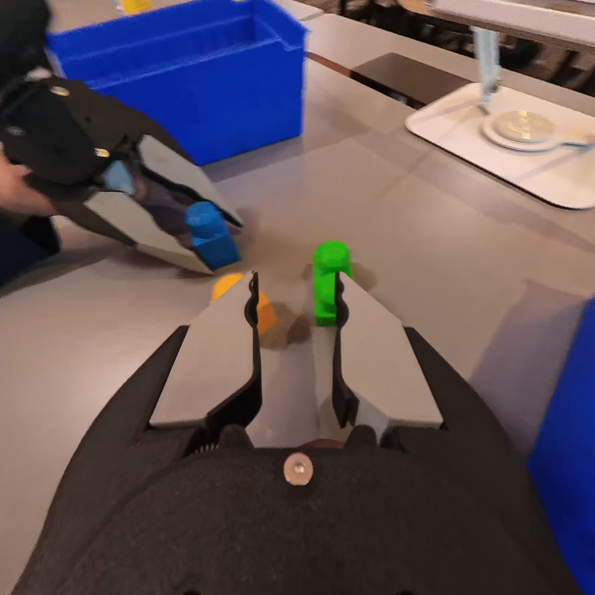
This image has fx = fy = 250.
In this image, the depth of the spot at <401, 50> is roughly 44.6 cm.
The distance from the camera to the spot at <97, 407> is 18.8 cm.
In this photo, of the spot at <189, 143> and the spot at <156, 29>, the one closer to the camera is the spot at <189, 143>.
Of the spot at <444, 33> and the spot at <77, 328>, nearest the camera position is the spot at <77, 328>.
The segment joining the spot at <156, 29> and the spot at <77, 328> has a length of 41.7 cm.
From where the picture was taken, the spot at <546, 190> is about 25.1 cm away.
